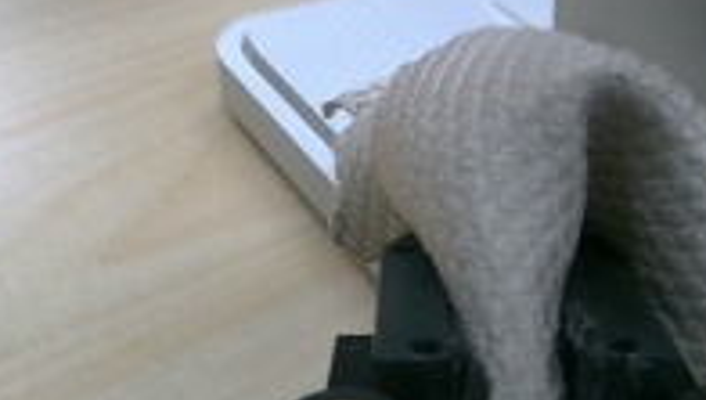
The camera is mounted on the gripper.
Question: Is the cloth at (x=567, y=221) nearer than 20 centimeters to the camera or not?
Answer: yes

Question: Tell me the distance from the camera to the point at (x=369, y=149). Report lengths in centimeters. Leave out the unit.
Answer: 11.5

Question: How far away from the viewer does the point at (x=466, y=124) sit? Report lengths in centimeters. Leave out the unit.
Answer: 9.0

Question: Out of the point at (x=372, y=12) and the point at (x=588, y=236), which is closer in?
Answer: point at (x=588, y=236)

